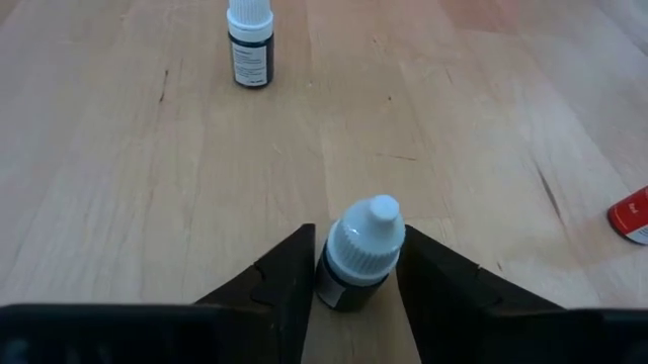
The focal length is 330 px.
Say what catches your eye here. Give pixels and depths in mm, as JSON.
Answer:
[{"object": "pale wooden plank table", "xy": [456, 112], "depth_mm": 131}, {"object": "ribbed white cap", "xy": [359, 262], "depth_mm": 67}]

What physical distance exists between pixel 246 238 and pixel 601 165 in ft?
0.46

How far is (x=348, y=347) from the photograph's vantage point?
82 millimetres

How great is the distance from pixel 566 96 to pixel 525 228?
0.277 feet

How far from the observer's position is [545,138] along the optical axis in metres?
0.13

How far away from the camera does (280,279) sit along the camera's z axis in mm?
68

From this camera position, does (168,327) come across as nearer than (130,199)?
Yes

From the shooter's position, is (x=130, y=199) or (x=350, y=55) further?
(x=350, y=55)

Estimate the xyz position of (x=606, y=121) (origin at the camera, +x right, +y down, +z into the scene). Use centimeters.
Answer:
(12.6, -2.9, 14.6)

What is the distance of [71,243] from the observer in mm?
81

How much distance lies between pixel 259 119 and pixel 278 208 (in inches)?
1.40

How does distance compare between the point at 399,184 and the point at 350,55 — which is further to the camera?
the point at 350,55

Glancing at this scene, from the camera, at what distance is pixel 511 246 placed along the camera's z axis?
10.2 centimetres

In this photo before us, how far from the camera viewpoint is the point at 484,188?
11.3 cm

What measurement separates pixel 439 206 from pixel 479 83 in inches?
2.81

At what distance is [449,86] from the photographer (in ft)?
0.46

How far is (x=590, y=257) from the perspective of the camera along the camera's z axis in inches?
4.14

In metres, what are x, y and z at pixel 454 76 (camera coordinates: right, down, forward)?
(0.056, -0.048, 0.144)
